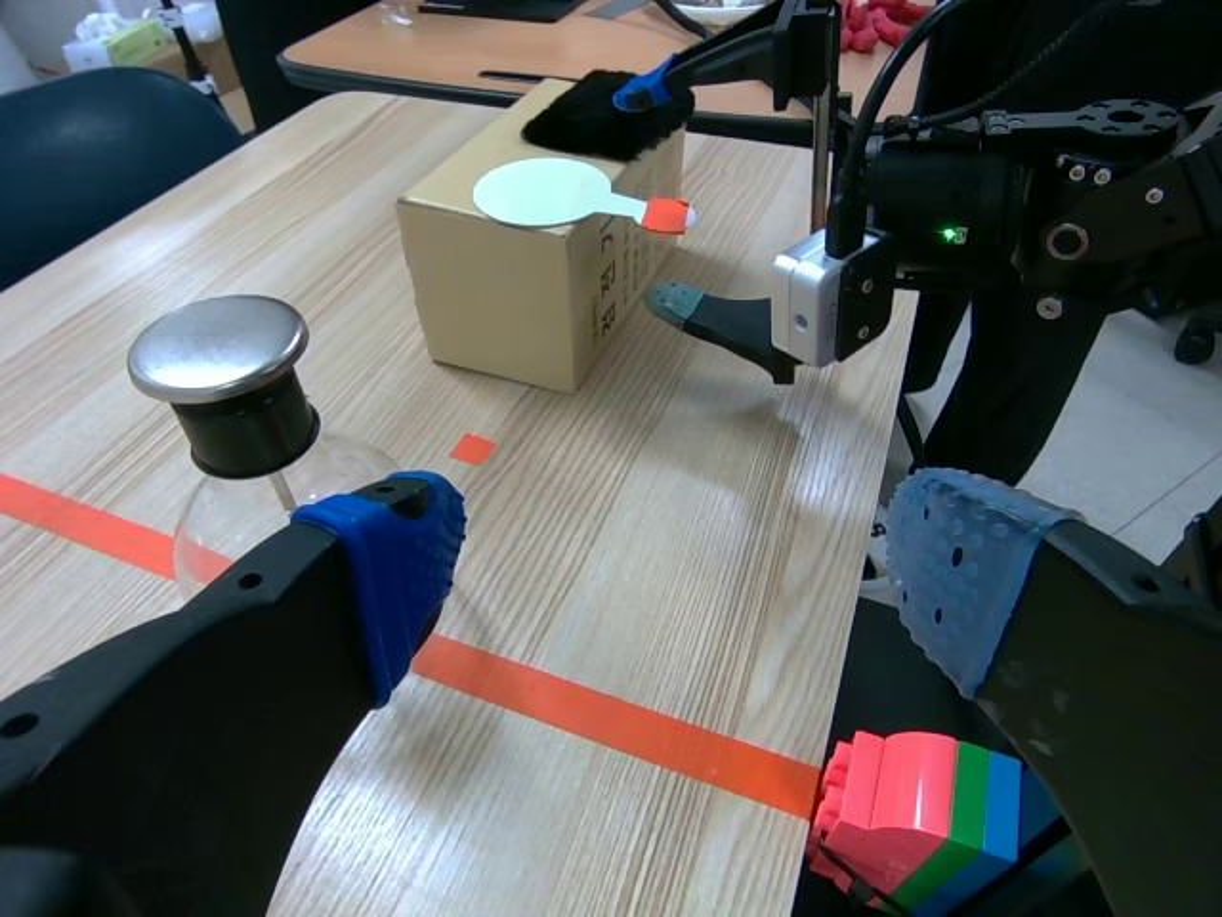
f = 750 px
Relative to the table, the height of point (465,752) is 0 cm.
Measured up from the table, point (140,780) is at 22 cm.
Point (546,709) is 0 cm above the table.
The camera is 29 cm above the table.
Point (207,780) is 21 cm above the table.
